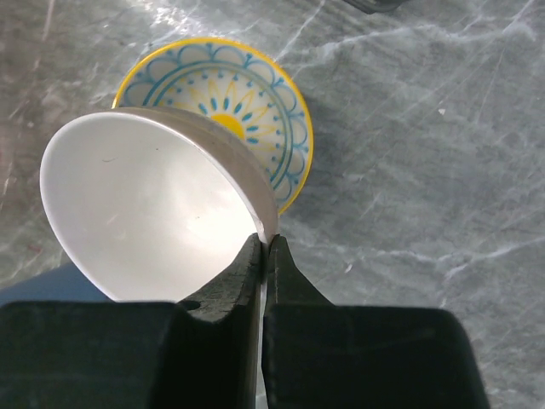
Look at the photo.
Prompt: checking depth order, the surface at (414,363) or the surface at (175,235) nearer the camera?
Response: surface at (414,363)

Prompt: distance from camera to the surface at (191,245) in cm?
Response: 19.7

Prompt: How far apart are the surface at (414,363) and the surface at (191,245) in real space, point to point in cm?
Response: 18.0

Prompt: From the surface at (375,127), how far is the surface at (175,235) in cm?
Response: 17.8

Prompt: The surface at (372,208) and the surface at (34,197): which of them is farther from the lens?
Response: surface at (34,197)

